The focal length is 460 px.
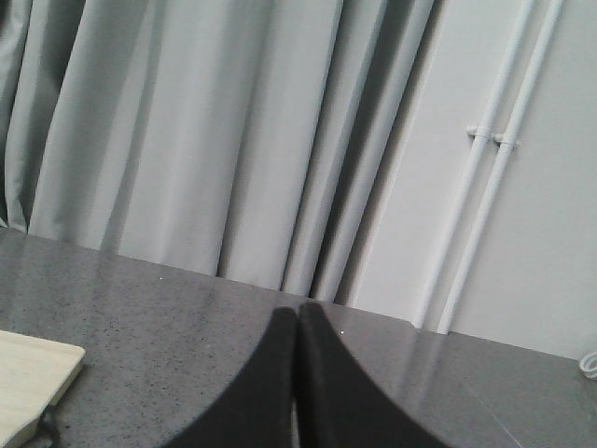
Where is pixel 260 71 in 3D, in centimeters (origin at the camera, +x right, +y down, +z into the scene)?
(-6.6, -22.8, 73.4)

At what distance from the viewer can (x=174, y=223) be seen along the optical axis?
0.73m

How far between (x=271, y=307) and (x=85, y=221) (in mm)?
328

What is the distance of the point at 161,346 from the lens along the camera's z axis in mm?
487

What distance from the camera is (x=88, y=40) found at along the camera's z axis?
0.66 metres

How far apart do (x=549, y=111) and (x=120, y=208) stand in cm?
73.1

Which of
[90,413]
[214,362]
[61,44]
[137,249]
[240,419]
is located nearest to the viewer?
[240,419]

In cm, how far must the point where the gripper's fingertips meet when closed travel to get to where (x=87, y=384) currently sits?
34.9

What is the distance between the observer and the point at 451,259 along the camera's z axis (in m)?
0.80

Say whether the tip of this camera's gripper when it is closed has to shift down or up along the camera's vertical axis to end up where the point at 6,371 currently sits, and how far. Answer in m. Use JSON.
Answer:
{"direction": "down", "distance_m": 0.088}

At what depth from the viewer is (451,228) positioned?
77.9 centimetres

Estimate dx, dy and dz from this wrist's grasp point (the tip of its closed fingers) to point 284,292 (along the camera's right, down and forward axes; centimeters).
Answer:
(-3.1, 10.1, 65.5)

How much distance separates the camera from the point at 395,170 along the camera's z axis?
2.532ft

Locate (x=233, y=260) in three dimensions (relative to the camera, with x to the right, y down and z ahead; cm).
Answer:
(-11.5, 7.9, 77.1)

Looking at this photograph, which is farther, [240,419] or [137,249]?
[137,249]

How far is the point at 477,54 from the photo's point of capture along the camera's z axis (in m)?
0.75

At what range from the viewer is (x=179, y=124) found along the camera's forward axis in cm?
72.1

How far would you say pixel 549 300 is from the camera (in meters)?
0.84

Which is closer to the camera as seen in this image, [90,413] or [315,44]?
[90,413]

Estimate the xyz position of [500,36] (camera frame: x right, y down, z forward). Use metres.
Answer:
(0.322, -0.286, 0.746)

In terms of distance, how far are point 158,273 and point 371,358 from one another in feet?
1.11

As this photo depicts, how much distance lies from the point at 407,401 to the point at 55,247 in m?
0.53

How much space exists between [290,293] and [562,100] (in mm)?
563

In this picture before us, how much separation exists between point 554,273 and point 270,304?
0.53 meters

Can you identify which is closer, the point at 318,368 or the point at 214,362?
the point at 318,368

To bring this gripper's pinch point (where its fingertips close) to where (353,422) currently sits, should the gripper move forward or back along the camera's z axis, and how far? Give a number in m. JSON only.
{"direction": "back", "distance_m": 0.049}

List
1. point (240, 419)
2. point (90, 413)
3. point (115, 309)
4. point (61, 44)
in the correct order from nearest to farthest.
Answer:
1. point (240, 419)
2. point (90, 413)
3. point (115, 309)
4. point (61, 44)
